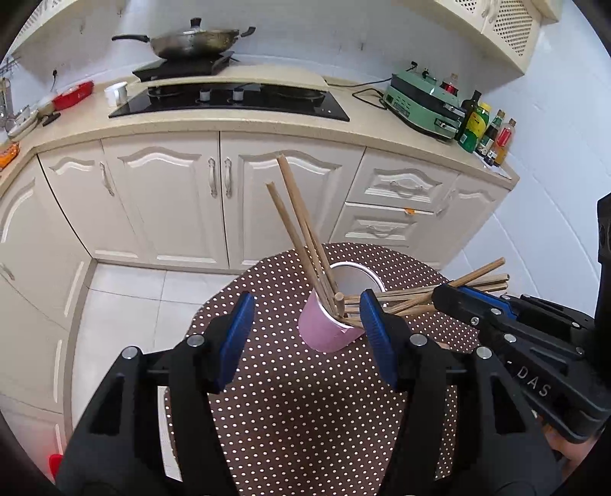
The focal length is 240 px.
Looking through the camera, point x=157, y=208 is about 27 inches away.
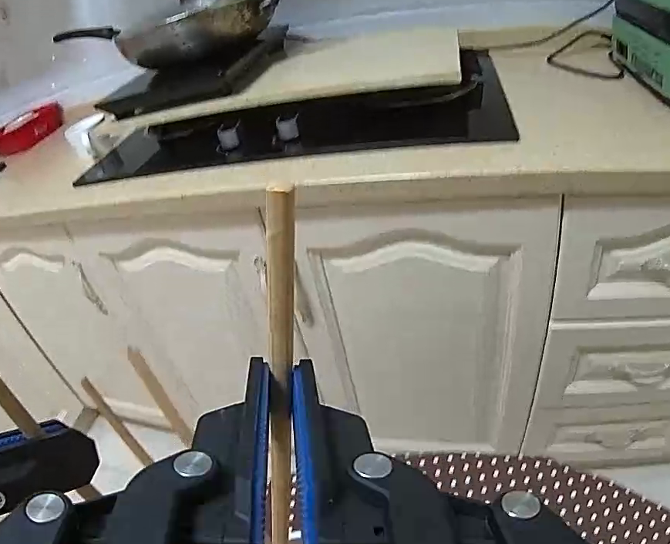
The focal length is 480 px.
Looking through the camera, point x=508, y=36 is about 34 inches away.
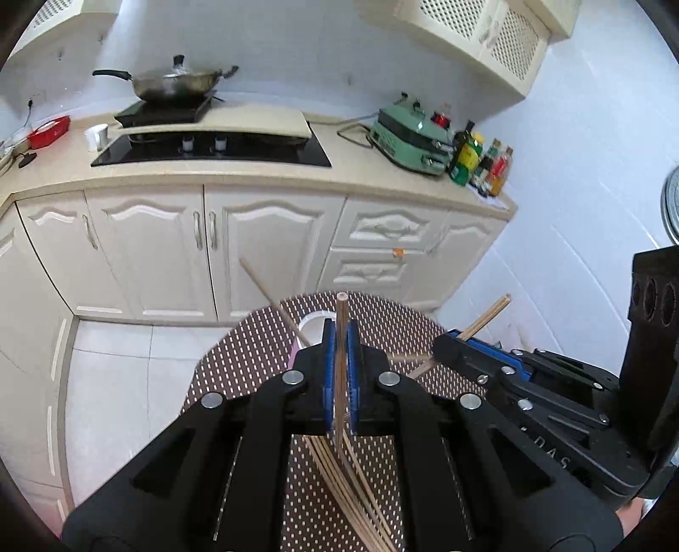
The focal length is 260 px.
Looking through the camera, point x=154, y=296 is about 31 inches away.
